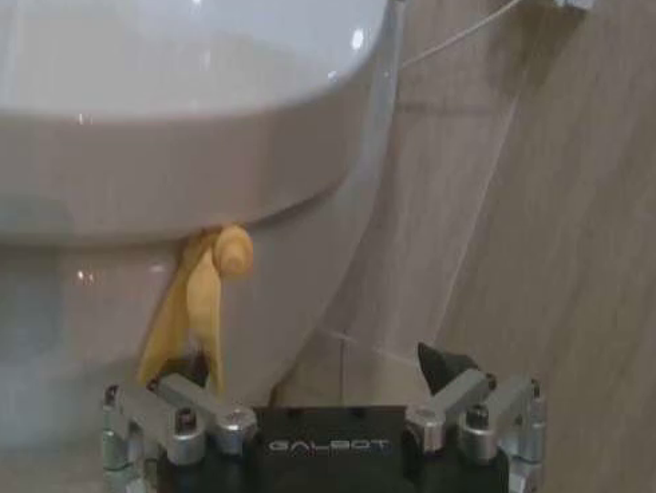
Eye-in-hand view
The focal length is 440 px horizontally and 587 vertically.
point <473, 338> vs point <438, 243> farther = Point <438, 243>.
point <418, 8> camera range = 0.774 metres.
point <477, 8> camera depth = 0.768 metres.
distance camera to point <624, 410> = 0.515 metres.
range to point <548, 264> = 0.698 metres.
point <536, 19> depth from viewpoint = 0.760 metres.
